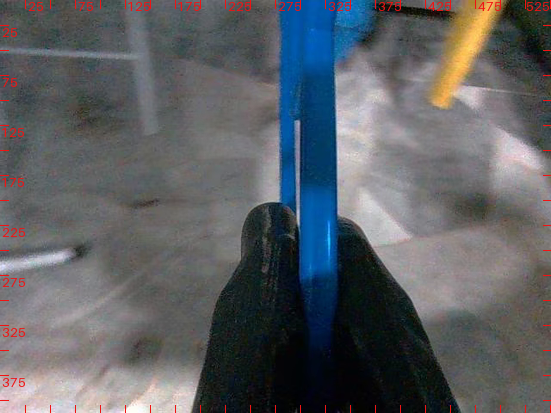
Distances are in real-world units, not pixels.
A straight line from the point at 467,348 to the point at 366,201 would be 0.36m long.
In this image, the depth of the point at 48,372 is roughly 0.60m.
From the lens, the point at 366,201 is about 0.82m away.
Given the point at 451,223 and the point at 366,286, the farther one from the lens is the point at 451,223.
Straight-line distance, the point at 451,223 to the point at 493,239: 0.10m.
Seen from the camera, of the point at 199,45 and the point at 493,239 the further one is the point at 199,45.
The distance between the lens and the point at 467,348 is 0.67m.
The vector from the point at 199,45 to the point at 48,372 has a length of 0.90m.
